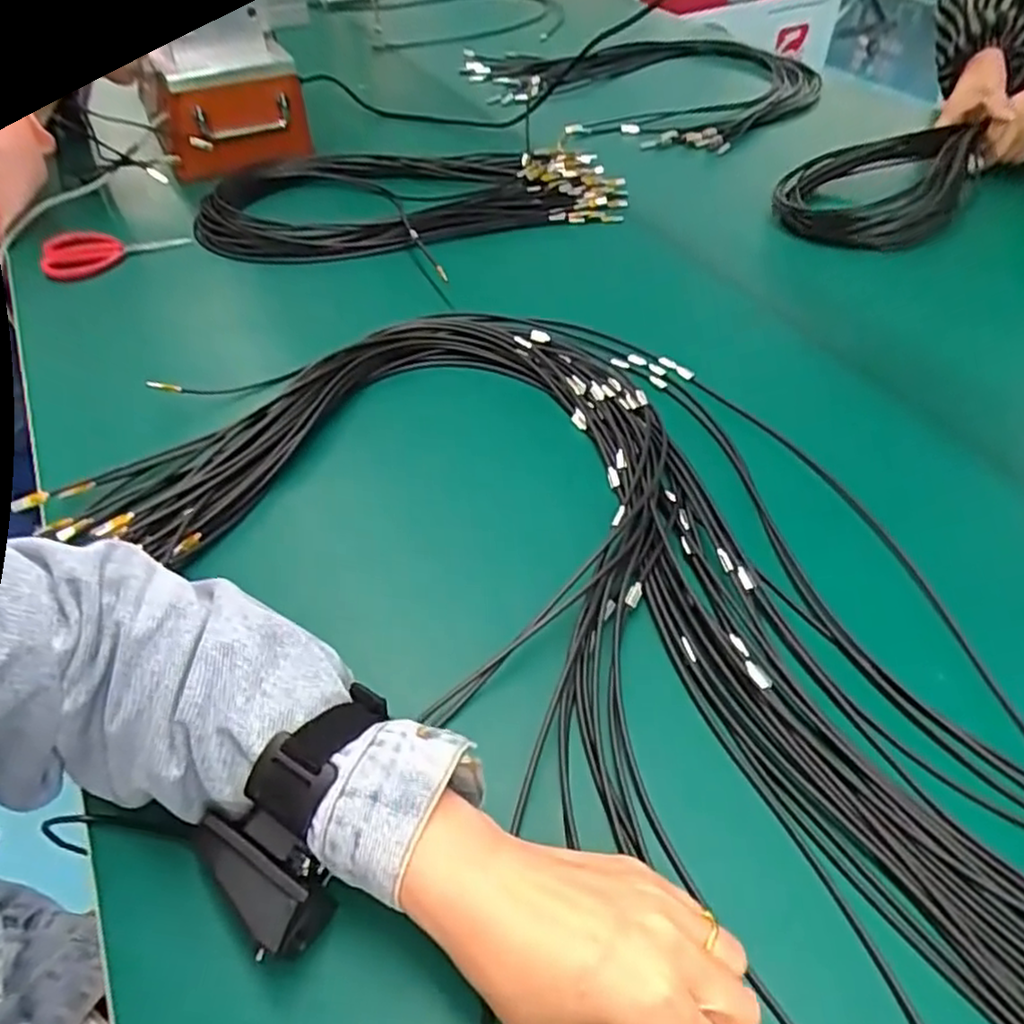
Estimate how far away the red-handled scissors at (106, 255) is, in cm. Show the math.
Edge pixels: (43, 242), (192, 242)
True size parallel to the image plane: about 15.7 cm
Size in the image = 192 - 43 = 149 px
Focal length: about 710 px
Depth = focal length * true size / size in the image = 710 * 15.7 / 149 = 74.8 cm
